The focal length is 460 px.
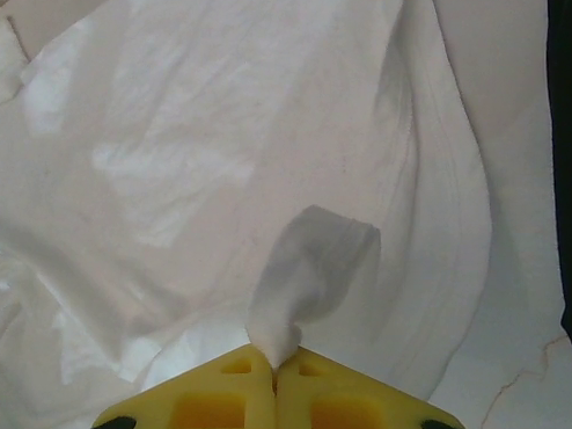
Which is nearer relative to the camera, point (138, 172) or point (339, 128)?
point (339, 128)

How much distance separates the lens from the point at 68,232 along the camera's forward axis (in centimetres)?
40.4

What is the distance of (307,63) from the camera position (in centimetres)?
28.5

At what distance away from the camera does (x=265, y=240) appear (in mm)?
282

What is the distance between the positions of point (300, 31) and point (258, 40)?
0.112ft

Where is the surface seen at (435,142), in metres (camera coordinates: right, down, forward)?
(0.076, -0.037, 0.232)

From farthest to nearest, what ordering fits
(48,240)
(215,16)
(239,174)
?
1. (48,240)
2. (215,16)
3. (239,174)

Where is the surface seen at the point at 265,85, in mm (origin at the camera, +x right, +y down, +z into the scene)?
(-14, -86, 301)

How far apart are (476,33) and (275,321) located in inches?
8.03

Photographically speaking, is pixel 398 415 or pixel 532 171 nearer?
pixel 398 415

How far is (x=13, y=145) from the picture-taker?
49.6 cm

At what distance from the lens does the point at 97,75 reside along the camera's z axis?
16.48 inches

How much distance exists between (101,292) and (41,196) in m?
0.148

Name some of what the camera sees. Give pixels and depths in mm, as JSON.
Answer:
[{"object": "shirt", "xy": [195, 136], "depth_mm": 332}]

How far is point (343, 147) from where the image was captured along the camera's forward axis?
26.2cm

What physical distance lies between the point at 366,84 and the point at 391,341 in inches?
5.54

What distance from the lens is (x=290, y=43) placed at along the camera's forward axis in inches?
11.62

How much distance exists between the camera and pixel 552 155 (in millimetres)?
188
